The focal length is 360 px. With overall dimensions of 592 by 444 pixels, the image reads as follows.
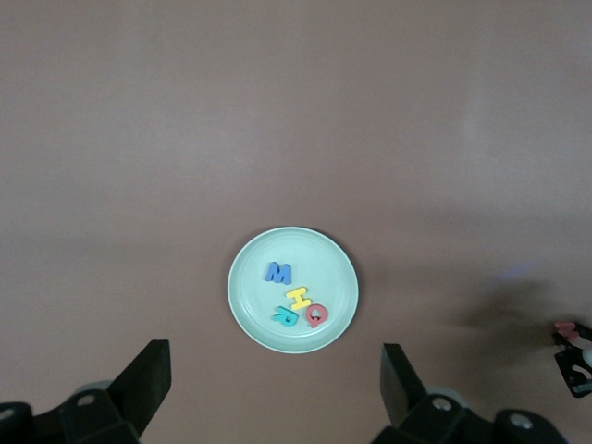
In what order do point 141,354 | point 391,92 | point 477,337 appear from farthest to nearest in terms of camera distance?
point 477,337 > point 391,92 > point 141,354

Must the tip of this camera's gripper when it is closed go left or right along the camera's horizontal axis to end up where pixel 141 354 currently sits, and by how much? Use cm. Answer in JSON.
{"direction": "left", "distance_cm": 4.9}

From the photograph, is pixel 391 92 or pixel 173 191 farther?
pixel 173 191

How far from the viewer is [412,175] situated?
535mm

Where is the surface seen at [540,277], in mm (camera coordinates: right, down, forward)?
(368, 78, 540)

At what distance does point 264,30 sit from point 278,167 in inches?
7.93

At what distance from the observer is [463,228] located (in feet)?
1.769

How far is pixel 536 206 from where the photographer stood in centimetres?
52.8

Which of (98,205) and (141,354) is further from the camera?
(98,205)

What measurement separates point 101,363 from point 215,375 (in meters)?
0.202

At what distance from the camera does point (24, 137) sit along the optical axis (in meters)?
0.569

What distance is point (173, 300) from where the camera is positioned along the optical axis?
58.8 cm

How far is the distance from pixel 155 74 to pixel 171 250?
272 mm

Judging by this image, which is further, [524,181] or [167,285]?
[167,285]

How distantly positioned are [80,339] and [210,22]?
21.93 inches

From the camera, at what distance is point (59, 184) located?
57.6cm

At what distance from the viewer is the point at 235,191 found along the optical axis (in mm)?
557

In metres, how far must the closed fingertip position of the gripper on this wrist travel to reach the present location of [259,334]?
0.422

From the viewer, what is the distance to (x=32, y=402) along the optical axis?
631 mm

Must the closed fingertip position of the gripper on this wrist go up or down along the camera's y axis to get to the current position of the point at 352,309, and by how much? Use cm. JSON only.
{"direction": "down", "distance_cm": 6.3}

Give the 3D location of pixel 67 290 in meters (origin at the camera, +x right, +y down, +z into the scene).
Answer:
(-0.391, 0.110, 0.599)

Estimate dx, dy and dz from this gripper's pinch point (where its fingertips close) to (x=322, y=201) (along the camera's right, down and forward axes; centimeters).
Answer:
(4.6, -10.0, 38.5)

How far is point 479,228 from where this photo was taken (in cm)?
53.8

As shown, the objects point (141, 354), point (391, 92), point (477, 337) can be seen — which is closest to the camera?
point (141, 354)

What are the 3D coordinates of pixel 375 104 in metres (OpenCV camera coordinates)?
(0.112, -0.178, 0.526)

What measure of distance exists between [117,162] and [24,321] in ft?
1.074

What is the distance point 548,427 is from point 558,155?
0.547m
